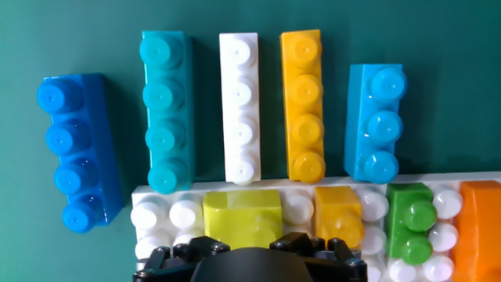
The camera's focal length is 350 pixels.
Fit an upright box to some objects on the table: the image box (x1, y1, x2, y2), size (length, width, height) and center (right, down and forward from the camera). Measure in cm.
- light blue toy block: [140, 31, 195, 193], [11.8, 3.1, 6.5], [-6.3, -2.5, 29.0] cm
- light blue toy block: [344, 64, 407, 183], [9.0, 3.1, 6.0], [9.9, -1.7, 29.5] cm
- light blue toy block: [38, 74, 123, 233], [12.1, 2.9, 6.1], [-13.6, 0.8, 29.8] cm

